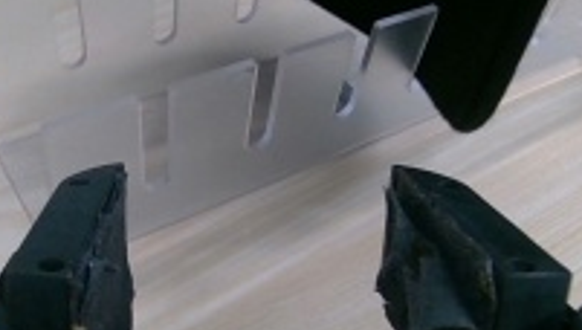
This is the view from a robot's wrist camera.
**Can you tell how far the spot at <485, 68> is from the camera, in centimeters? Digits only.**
21.5

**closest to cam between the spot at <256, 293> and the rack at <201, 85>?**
rack at <201, 85>

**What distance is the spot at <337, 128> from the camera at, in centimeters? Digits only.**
24.6

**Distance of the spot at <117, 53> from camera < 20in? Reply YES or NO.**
YES

